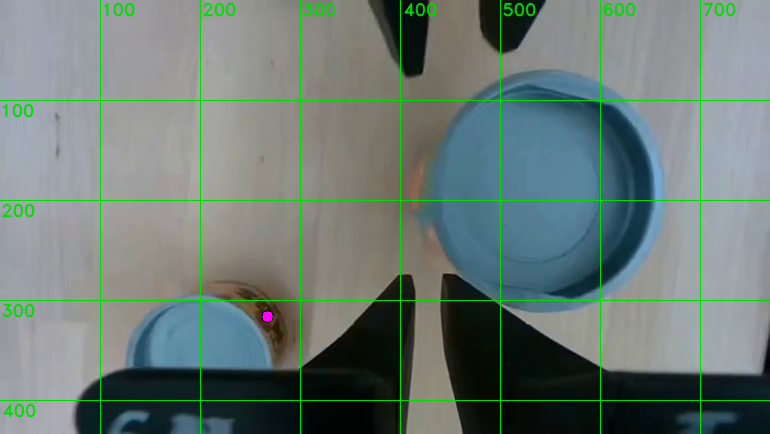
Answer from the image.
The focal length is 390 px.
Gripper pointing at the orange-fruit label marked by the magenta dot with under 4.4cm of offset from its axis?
No.
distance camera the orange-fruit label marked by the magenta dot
About 18.7cm.
